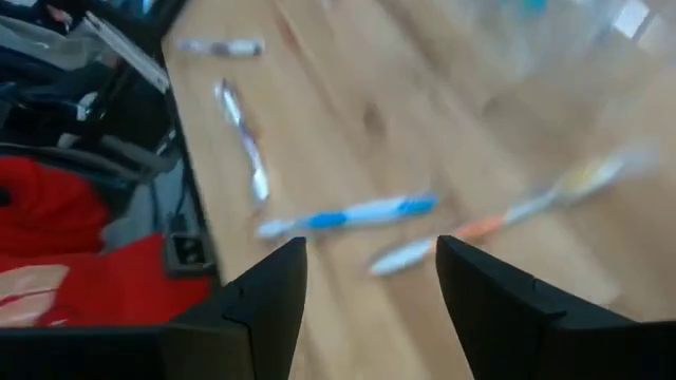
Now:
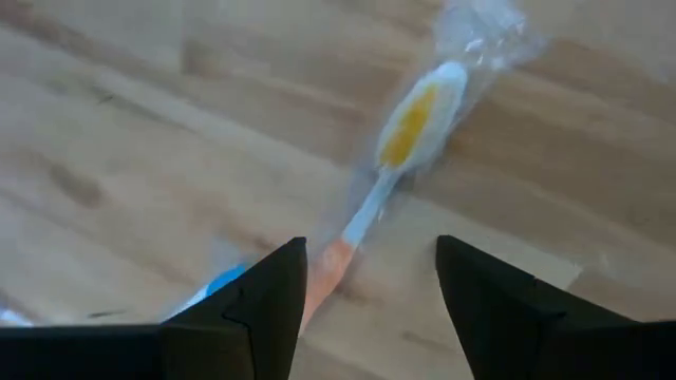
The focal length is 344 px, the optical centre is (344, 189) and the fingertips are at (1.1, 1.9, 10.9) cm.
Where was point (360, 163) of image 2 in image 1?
[535, 185]
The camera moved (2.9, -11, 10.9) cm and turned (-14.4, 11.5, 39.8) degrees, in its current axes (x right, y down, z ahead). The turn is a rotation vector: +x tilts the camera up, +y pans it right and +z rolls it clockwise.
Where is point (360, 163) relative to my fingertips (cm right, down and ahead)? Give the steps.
Same point in image 1: (535, 185)
Lens distortion: small
Corrected for the turn = (535, 185) rotated by (14.4, -11.5, -39.8) degrees = (394, 6)
Parallax in y = 6 - 163 = -157 px
Pixels from centre = 6 - 189 = -183 px
Depth = (focal length × move down - pixels from centre × move ahead) / parallax = (344 × (-11) - (-183) × 10.9) / (-157) = (-3784 - (-1994.7)) / (-157) = -1789.3 / (-157) = 11.4 cm
Right of the camera = (x - centre x) × depth / focal length = (360 - 344) × 11.4 / 344 = 0.5 cm
Down from the camera = (y - centre y) × depth / focal length = (163 - 189) × 11.4 / 344 = -0.9 cm
From the fingertips = (right, down, depth) - fingertips = (0.5, -0.9, 11.4) - (1.1, 1.9, 10.9) = (-0.6, -2.8, 0.5) cm
Would closing now pinch that exact spot? no
